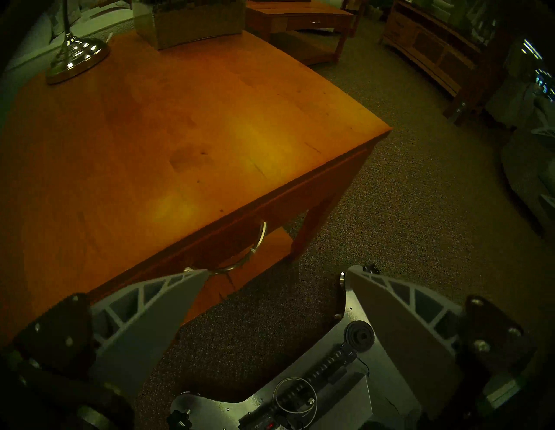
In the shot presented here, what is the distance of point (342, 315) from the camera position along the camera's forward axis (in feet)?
2.204

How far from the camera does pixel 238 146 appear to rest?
0.765 ft

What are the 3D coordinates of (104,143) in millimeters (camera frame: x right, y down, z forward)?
(-199, -83, 212)

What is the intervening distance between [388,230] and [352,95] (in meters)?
1.123

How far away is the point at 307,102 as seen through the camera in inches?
11.68

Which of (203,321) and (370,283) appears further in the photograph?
(203,321)

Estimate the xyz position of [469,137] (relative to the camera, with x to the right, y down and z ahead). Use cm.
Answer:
(167.4, -68.3, 153.7)

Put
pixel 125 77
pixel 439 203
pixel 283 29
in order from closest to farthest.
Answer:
pixel 125 77, pixel 439 203, pixel 283 29

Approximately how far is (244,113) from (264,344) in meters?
0.680

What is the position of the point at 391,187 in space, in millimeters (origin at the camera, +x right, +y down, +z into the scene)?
(612, -150, 1084)

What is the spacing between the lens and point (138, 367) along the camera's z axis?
0.192ft

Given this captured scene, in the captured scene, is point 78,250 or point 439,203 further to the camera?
point 439,203

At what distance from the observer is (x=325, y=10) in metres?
1.303

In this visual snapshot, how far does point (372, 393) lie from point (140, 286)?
685mm

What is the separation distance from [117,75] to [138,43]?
148 millimetres

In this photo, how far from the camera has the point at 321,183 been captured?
0.932 feet

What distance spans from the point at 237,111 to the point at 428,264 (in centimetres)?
103.6

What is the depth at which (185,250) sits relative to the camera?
189 millimetres

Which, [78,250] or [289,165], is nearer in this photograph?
[78,250]

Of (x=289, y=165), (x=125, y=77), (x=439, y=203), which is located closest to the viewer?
(x=289, y=165)

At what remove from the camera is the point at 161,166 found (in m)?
0.206

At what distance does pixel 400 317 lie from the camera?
0.226 ft

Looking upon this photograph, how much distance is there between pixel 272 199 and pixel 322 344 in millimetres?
573
